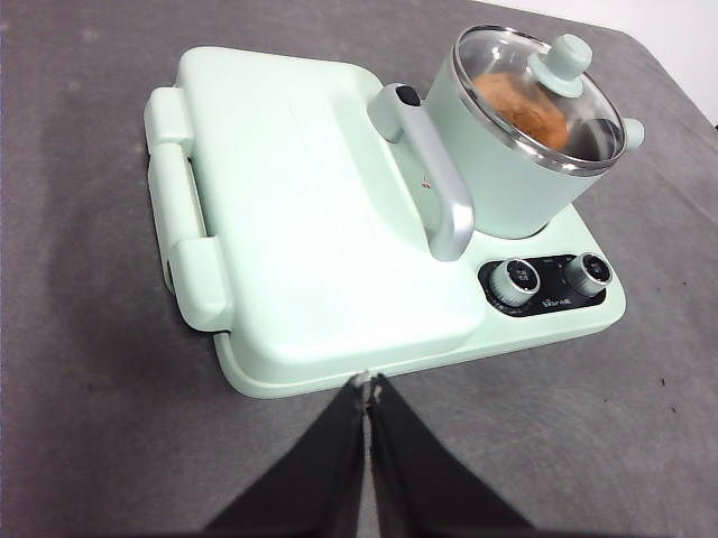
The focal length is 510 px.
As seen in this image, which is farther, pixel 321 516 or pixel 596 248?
pixel 596 248

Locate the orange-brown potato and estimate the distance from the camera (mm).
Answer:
(518,103), 403 mm

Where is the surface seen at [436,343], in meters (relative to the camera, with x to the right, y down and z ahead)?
(0.043, 0.046, 0.315)

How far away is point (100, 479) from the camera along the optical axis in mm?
278

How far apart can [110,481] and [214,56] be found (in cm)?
28.5

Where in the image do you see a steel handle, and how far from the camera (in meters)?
(432, 168), 0.337 meters

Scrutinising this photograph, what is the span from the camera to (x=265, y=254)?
292 millimetres

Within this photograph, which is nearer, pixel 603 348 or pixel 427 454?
pixel 427 454

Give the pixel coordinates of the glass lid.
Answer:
[561,107]

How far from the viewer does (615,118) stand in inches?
16.75

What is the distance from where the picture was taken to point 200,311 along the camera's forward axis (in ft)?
0.894

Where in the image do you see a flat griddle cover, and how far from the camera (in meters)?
(304,202), 0.323 meters

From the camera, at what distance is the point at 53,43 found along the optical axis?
17.10 inches

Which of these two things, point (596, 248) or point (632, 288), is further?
point (632, 288)

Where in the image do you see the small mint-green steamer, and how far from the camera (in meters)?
[505,168], 0.370 meters

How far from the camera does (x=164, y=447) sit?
298 millimetres

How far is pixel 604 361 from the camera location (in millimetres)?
475

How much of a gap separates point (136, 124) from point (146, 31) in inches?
5.00

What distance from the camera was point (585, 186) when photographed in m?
0.393

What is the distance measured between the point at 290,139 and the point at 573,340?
31.5 centimetres

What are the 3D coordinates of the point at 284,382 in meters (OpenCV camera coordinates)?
(-0.046, 0.063, 0.284)

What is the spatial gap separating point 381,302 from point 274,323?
2.62 inches
